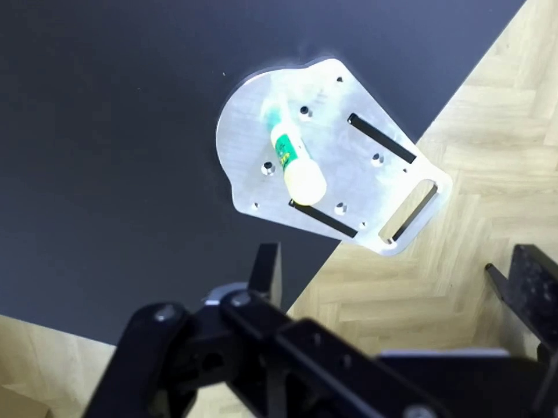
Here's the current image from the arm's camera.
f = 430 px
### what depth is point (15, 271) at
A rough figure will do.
It's about 50 cm away.

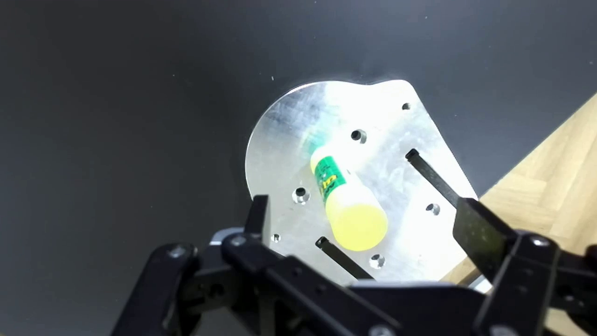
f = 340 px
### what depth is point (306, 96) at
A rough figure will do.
It's about 28 cm away.

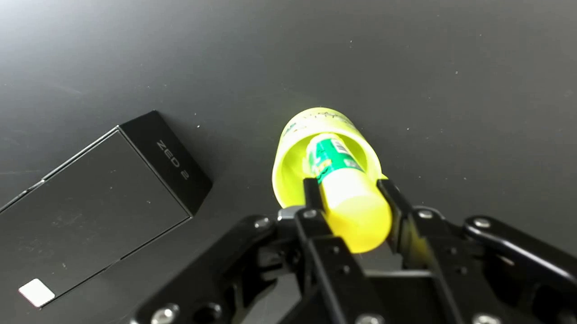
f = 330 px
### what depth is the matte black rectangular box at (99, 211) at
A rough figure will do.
It's about 29 cm away.

